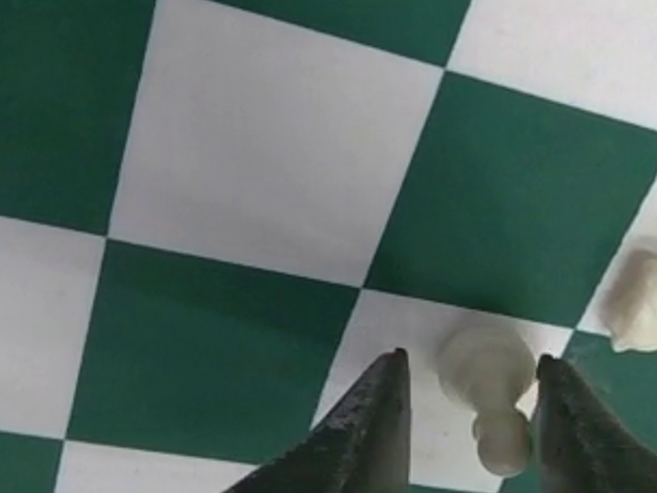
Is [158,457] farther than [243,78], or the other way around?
[158,457]

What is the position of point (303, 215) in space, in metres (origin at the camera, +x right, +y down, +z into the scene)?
(-0.003, -0.004, 0.136)

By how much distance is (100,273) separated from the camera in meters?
0.140

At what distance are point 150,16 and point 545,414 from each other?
74 mm

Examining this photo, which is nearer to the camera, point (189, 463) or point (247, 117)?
point (247, 117)

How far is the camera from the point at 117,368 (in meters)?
0.149

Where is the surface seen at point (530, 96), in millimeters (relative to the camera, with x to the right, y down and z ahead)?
(28, -21, 127)

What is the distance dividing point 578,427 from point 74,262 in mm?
74

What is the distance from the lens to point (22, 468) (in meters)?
0.159

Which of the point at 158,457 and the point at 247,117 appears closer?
the point at 247,117

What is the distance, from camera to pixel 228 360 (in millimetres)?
150

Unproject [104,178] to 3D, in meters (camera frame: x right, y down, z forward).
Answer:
(-0.029, -0.009, 0.132)

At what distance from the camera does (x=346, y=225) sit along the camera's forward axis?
138 millimetres

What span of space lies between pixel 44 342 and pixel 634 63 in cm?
9.5

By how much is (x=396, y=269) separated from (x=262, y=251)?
0.020m

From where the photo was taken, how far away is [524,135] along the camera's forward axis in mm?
131

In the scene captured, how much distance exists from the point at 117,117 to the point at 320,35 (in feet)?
0.093

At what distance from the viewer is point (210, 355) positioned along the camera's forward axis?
0.489 ft

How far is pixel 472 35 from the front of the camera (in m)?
0.123

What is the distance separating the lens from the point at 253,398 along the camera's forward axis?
154 millimetres
